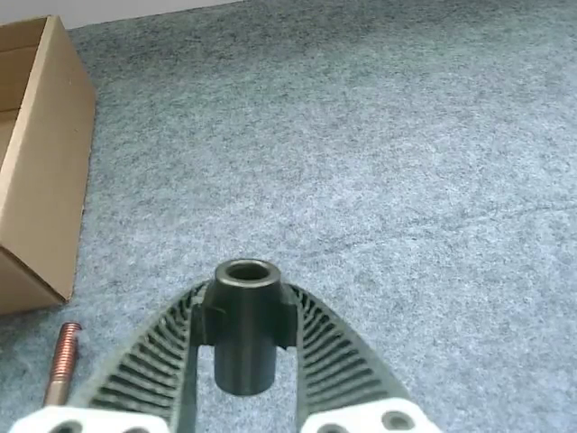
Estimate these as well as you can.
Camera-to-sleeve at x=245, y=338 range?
approximately 0.113 meters
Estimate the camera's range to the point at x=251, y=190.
approximately 0.258 meters
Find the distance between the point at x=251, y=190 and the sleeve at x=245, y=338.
approximately 0.153 meters
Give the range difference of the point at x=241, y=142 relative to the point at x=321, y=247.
approximately 0.053 meters
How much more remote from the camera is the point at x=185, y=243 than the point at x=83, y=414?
approximately 0.167 meters
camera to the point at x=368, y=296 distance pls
approximately 0.212 meters
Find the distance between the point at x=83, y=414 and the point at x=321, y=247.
approximately 0.170 meters
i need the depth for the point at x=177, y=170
approximately 0.273 meters
